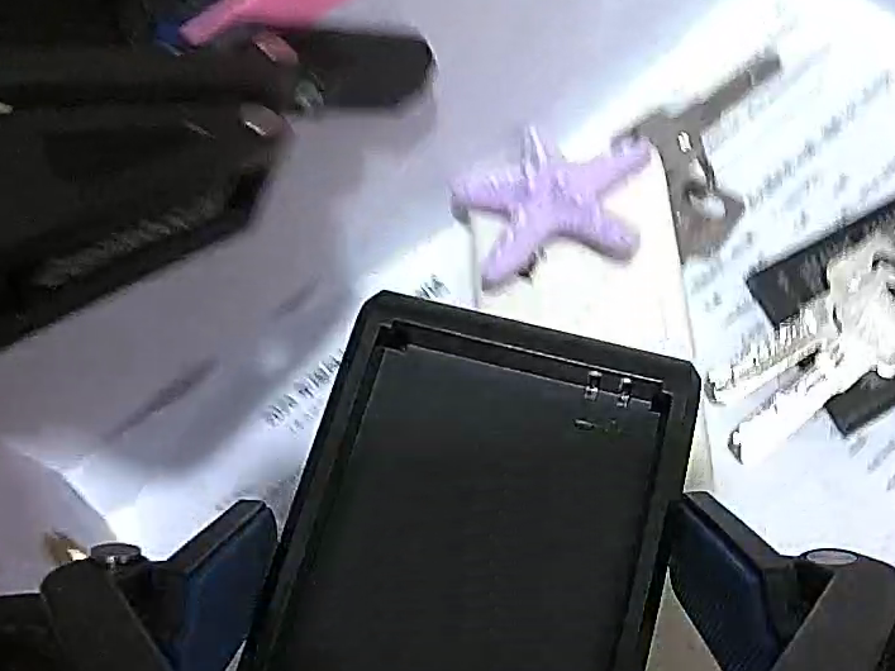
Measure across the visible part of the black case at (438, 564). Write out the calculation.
Physical span ≈ 5.2 cm
Opposite edges: (283, 528), (652, 614)
Span in pixels = √((652 − 283)² + (614 − 528)²) = 379 px
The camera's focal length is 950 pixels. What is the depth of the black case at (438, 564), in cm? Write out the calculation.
Depth = focal length × physical span ÷ span in pixels = 950 × 5.2 ÷ 379 = 13.0 cm
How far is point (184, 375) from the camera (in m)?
0.23
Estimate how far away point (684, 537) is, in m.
0.12
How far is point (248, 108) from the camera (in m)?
0.14
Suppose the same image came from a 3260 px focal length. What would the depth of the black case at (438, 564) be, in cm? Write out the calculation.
Depth = focal length × physical span ÷ span in pixels = 3260 × 5.2 ÷ 379 = 44.7 cm
